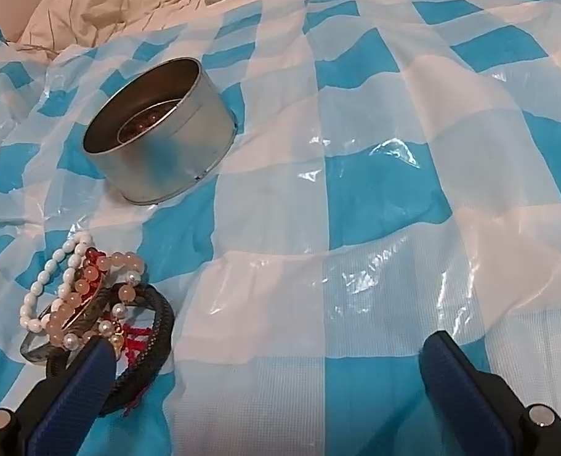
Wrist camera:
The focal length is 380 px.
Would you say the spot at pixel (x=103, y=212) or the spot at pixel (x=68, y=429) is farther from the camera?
The spot at pixel (x=103, y=212)
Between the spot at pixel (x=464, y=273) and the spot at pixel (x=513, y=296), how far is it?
2.0 centimetres
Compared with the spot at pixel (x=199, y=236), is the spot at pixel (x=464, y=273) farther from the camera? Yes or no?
No
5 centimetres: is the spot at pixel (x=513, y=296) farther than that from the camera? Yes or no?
Yes
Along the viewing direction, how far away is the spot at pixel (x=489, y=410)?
6.6 centimetres
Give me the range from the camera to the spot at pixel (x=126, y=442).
11.8 centimetres
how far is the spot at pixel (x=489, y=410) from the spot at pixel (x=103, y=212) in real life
25.7 centimetres
